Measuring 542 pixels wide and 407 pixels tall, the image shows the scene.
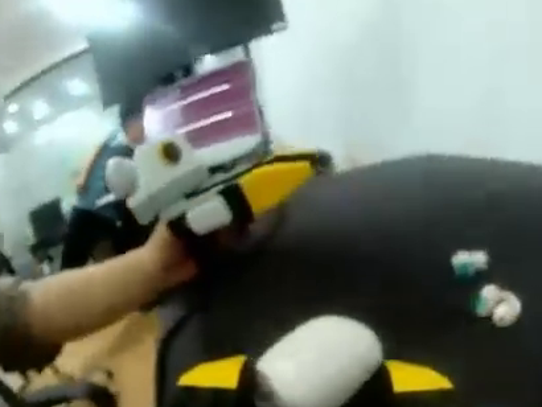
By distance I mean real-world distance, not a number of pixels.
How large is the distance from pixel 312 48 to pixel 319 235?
1211 mm

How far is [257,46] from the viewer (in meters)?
1.997

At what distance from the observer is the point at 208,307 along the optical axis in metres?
0.217

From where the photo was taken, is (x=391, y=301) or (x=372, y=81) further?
(x=372, y=81)

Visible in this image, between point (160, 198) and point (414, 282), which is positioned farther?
point (160, 198)

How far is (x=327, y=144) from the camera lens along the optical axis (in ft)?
4.586

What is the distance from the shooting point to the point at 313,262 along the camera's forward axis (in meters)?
0.247

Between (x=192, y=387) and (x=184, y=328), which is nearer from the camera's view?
(x=192, y=387)

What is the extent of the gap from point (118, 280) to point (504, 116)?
753 millimetres

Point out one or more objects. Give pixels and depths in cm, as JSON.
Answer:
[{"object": "black table", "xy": [529, 220], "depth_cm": 19.1}, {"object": "white oval charging case", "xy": [316, 368], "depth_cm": 9.2}]

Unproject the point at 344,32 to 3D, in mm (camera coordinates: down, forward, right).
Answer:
(-691, 936, 258)

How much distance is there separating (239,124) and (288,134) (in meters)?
1.274

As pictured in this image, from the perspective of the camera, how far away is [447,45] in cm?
53.0

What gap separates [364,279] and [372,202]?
203mm

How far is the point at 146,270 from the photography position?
0.844 ft

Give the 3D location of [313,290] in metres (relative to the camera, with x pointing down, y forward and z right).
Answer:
(0.065, 0.201, 0.031)

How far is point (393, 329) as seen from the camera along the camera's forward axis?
0.134m

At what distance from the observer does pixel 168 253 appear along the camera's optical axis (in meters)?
0.253
